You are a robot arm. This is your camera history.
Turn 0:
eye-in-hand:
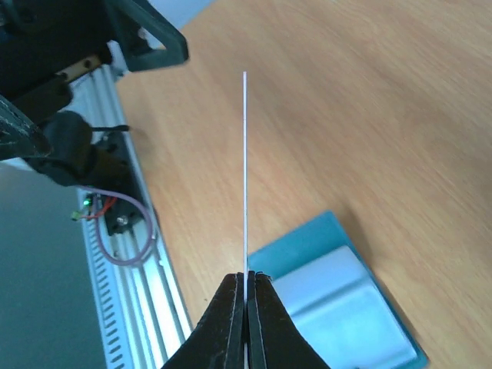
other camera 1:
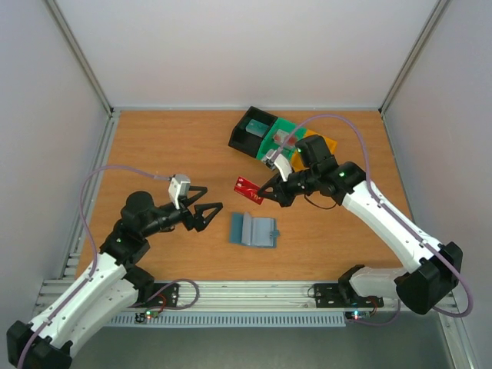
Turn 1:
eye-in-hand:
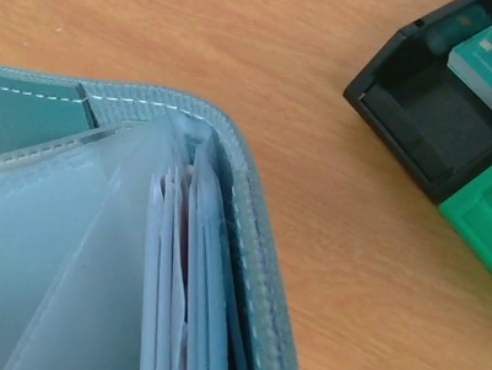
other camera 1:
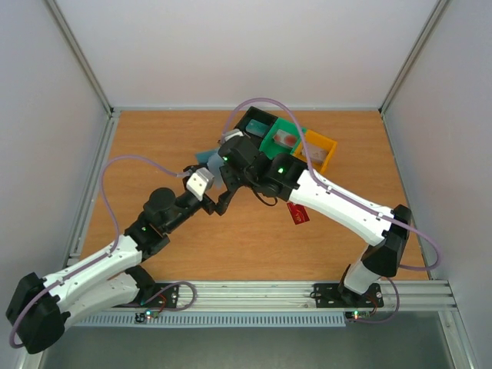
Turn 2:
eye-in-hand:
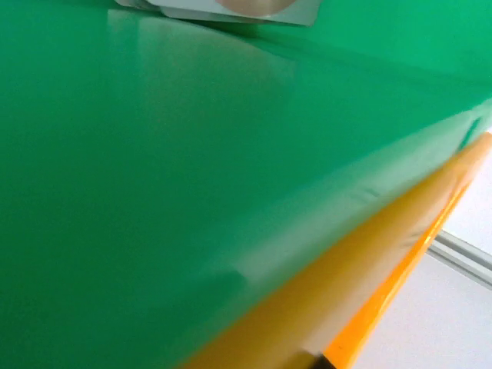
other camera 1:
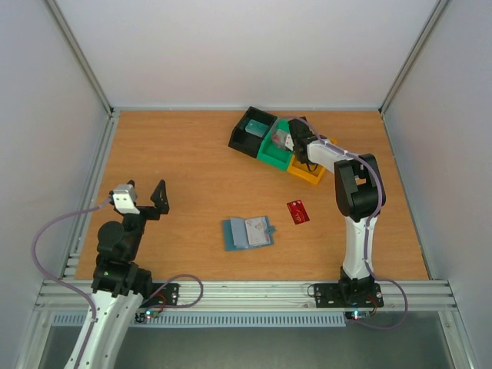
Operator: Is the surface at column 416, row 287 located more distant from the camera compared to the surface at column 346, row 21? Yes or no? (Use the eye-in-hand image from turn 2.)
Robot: Yes.
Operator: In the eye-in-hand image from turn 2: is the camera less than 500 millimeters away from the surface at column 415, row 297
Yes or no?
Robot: Yes.
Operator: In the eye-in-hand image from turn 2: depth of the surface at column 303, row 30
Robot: Roughly 87 millimeters.
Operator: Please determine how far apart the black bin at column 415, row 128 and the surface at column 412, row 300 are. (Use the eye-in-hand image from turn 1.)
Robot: Roughly 132 millimeters.
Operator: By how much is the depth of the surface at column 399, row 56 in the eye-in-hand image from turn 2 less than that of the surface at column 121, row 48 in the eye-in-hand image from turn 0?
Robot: 133 millimeters.
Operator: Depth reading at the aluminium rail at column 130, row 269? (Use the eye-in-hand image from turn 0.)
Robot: Roughly 423 millimeters.
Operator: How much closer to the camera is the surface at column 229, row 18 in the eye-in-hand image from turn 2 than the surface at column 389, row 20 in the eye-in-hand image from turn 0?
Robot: 321 millimeters.
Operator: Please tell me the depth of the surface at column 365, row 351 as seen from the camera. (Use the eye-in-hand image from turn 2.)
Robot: Roughly 364 millimeters.
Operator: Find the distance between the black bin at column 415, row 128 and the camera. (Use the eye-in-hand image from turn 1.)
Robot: Roughly 385 millimeters.
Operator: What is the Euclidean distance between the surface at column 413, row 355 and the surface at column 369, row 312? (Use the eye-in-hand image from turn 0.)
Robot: Roughly 44 millimeters.
